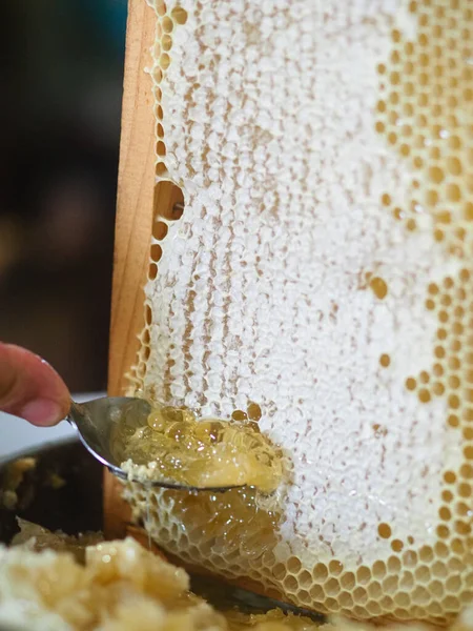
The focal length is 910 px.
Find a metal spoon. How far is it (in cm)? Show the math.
Pixel: (106, 434)
Edges: (73, 401), (222, 491)
Apparent size = sqrt((222 - 73)^2 + (491 - 401)^2) = 174 px
Actual size: about 5.2 cm
Depth = focal length * actual size / apparent size = 910 * 5.2 / 174 = 27.2 cm
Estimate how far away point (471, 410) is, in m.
0.236
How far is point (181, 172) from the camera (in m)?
0.261
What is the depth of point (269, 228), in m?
0.252
